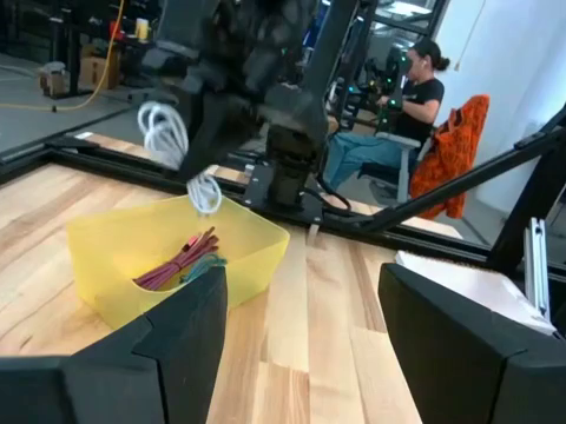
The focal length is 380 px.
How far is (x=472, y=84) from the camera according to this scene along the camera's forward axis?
13.276 ft

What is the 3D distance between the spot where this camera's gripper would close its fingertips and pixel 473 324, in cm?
4.9

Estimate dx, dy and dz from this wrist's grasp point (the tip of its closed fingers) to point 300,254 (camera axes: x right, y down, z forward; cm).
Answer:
(1.7, 3.8, 40.6)

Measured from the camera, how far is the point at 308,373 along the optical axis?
1.064 ft

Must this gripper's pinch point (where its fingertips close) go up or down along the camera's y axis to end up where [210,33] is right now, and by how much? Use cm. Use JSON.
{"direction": "up", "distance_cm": 15.0}

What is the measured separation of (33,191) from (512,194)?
4457mm

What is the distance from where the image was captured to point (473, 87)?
4048 millimetres

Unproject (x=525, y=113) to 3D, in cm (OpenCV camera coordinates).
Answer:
(240.3, -97.9, 386.8)

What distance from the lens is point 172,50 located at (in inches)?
11.20

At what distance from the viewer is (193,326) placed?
7.1cm

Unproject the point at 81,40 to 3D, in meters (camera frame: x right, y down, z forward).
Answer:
(-2.117, -1.805, 3.913)

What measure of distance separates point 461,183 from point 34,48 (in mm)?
5220

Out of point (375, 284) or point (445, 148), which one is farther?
point (445, 148)

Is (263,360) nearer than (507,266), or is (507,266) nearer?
(263,360)

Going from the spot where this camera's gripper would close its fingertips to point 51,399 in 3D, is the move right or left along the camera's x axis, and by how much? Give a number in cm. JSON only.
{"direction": "left", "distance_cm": 2.8}

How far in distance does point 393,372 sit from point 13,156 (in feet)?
1.776

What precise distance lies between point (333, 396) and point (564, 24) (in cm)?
457.7

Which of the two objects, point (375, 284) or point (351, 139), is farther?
point (351, 139)

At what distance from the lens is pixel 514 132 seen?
3.952m

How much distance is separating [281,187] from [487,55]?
4.223 meters

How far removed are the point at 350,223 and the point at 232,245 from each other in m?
0.231

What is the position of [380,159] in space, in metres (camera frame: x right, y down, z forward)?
(0.606, -0.329, 2.422)

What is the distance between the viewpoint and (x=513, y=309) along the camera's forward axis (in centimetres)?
50.8

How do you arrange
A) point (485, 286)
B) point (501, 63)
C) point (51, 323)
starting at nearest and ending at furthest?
point (51, 323), point (485, 286), point (501, 63)

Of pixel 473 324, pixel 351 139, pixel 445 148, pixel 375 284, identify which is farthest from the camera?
pixel 351 139

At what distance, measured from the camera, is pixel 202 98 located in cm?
30.3

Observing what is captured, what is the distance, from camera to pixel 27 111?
3.202 metres
